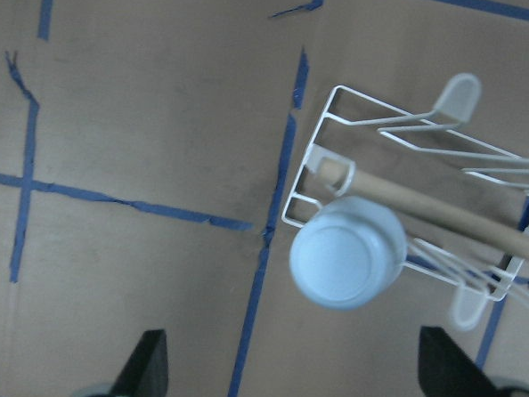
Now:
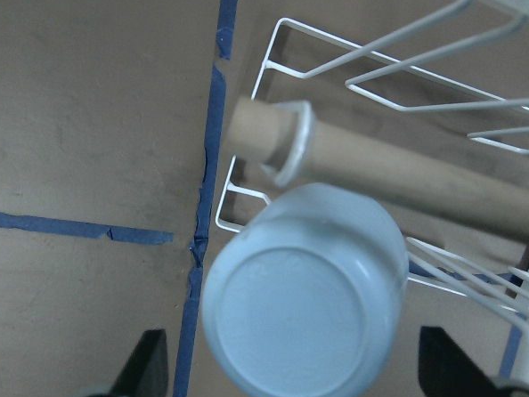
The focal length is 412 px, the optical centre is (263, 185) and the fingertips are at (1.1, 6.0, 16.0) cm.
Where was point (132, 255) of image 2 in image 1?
[223, 236]
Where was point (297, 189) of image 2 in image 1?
[343, 198]
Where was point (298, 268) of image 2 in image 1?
[342, 237]
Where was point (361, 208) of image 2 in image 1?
[378, 211]
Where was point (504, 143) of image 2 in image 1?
[490, 176]
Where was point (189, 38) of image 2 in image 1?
[275, 94]
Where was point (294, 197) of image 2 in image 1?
[341, 202]
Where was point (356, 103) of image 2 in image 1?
[385, 143]
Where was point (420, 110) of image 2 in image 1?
[429, 151]
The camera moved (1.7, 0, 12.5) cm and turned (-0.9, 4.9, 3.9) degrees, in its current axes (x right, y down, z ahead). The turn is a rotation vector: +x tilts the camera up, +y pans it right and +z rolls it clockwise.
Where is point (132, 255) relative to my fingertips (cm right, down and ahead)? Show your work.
In image 1: (223, 236)
Lens distortion: small
Without the rotation = (223, 236) rotated by (0.9, -4.9, -3.9) degrees = (191, 234)
Disparity in x = 191 − 132 = 59 px
Pixels from centre = 191 − 263 = -72 px
Depth = (focal length × move right − pixels from centre × move ahead) / disparity = (412 × 1.7 − (-72) × 12.5) / 59 = (700.4 − (-900)) / 59 = 1600.4 / 59 = 27.1 cm
Right of the camera = (x − centre x) × depth / focal length = (132 − 263) × 27.1 / 412 = -8.6 cm
Down from the camera = (y − centre y) × depth / focal length = (255 − 185) × 27.1 / 412 = 4.6 cm
From the fingertips = (right, down, depth) − fingertips = (-8.6, 4.6, 27.1) − (1.1, 6.0, 16.0) = (-9.7, -1.4, 11.1) cm
Between the fingers? no
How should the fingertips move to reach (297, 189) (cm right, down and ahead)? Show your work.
In image 1: (343, 198)
Lens distortion: small
Without the rotation = (343, 198) rotated by (0.9, -4.9, -3.9) degrees = (307, 187)
Disparity in x = 307 − 297 = 10 px
Pixels from centre = 307 − 263 = 44 px
Depth = (focal length × move right − pixels from centre × move ahead) / disparity = (412 × 1.7 − 44 × 12.5) / 10 = (700.4 − 550) / 10 = 150.4 / 10 = 15.0 cm
Right of the camera = (x − centre x) × depth / focal length = (297 − 263) × 15.0 / 412 = 1.2 cm
Down from the camera = (y − centre y) × depth / focal length = (189 − 185) × 15.0 / 412 = 0.1 cm
From the fingertips = (right, down, depth) − fingertips = (1.2, 0.1, 15.0) − (1.1, 6.0, 16.0) = (0.1, -5.9, -1.0) cm
Between the fingers? no
